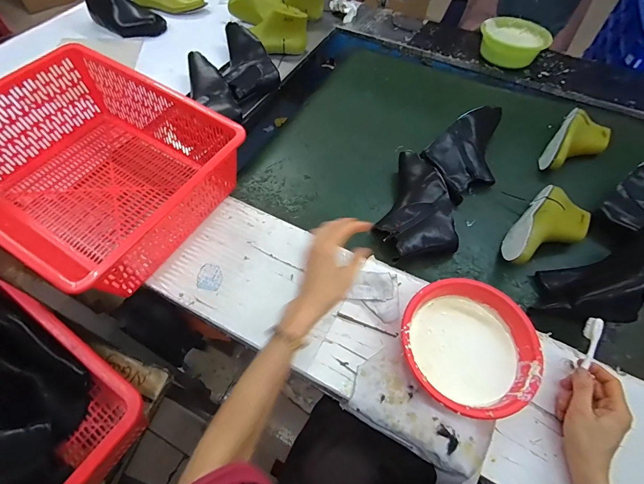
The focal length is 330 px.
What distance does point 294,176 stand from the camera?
2.593 ft

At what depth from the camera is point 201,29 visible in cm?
102.1

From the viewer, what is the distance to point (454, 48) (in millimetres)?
1051

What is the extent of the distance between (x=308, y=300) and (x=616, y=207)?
26.96 inches

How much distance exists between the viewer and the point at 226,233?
2.136ft

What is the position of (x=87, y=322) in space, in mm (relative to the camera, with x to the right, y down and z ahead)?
(-413, 142, 588)

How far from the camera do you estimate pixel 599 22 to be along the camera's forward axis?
140.4 cm

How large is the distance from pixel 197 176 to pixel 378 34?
0.891 meters

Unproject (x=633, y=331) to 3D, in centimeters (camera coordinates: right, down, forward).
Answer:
(56.3, 16.2, 60.2)

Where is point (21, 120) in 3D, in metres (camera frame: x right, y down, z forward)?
(-0.610, -0.247, 0.676)

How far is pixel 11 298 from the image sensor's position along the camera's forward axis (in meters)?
0.520

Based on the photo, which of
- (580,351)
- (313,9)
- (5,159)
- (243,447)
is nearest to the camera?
(243,447)

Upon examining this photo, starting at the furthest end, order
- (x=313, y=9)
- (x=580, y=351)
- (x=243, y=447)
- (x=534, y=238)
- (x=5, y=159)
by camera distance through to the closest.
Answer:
(x=313, y=9) → (x=5, y=159) → (x=534, y=238) → (x=580, y=351) → (x=243, y=447)

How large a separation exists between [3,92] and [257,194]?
1.670 ft

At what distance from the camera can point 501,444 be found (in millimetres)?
477

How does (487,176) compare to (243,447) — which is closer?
(243,447)

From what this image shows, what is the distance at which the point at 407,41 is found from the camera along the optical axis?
1.065 m

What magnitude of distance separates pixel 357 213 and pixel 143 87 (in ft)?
1.652

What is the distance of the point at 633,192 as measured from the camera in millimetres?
691

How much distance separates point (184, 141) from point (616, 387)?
2.779ft

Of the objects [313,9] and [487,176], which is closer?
[487,176]

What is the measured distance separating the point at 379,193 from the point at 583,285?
42.5cm

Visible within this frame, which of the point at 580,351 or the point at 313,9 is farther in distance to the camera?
the point at 313,9
